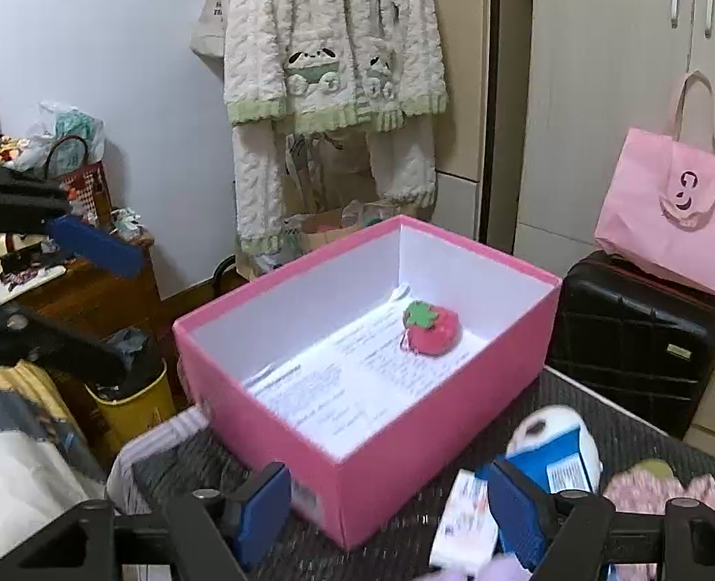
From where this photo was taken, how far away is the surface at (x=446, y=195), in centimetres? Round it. I'd estimate 145 cm.
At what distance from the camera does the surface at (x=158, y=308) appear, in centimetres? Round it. About 132 cm.
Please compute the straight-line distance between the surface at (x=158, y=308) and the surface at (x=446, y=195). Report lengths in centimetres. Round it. My estimate is 87 cm.
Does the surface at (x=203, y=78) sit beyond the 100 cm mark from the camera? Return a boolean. true
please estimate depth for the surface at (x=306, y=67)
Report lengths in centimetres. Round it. Maybe 103 cm.
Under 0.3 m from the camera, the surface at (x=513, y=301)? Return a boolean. false
